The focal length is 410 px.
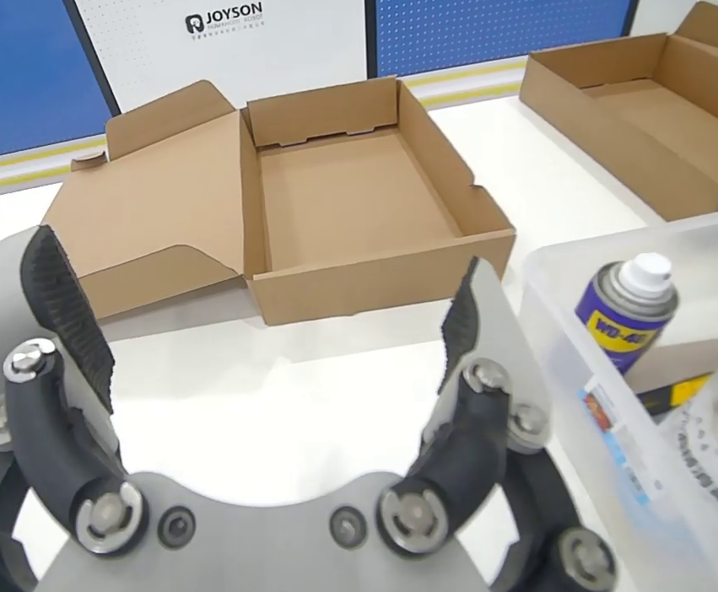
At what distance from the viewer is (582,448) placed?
10.75 inches

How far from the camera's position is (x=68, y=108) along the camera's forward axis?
1965mm

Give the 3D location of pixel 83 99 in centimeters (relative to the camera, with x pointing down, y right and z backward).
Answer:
(-112.6, -157.7, -195.3)

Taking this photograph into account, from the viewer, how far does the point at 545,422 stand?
95 mm

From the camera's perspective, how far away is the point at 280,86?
7.213ft

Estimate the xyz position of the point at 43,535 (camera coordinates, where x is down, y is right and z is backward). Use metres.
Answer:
(0.169, -0.214, -0.252)

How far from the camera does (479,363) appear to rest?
0.317 feet

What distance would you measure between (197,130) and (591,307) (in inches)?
18.37

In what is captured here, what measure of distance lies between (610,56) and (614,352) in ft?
1.70

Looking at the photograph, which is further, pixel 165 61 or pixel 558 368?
pixel 165 61

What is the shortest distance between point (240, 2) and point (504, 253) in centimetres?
217.6

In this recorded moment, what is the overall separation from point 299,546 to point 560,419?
27.0 centimetres

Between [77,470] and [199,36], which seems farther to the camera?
[199,36]

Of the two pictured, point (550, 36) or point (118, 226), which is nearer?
point (118, 226)

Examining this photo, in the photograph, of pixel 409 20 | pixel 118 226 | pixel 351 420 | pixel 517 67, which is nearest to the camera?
pixel 351 420

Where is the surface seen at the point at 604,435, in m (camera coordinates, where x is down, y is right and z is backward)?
(0.072, 0.127, -0.242)

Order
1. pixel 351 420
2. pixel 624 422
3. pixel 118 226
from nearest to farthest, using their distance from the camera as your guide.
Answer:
pixel 624 422 → pixel 351 420 → pixel 118 226

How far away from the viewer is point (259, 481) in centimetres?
28.2

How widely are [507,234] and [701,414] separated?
0.17 meters

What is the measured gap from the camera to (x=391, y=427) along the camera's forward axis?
1.008 ft

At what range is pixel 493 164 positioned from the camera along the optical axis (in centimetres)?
50.6

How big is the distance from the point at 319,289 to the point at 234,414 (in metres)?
0.12

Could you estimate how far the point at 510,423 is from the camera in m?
0.09
